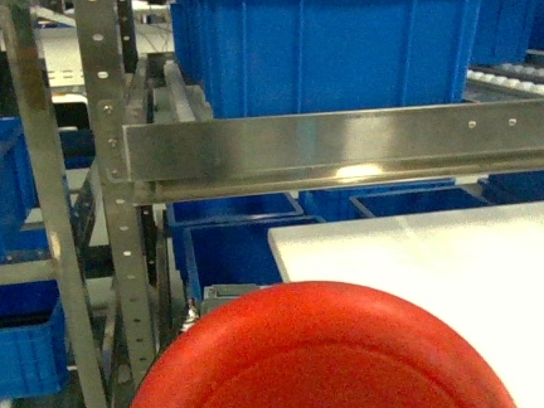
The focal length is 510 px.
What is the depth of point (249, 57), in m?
0.58
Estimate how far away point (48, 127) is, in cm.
65.7
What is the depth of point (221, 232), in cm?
119.9
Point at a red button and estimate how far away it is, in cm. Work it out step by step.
Location: (323, 393)
Endpoints: (140, 386), (505, 386)
Apparent size = 505 - 140 = 365 px
True size ~ 5.2 cm
Distance = focal length * true size / apparent size = 510 * 5.2 / 365 = 7.3 cm
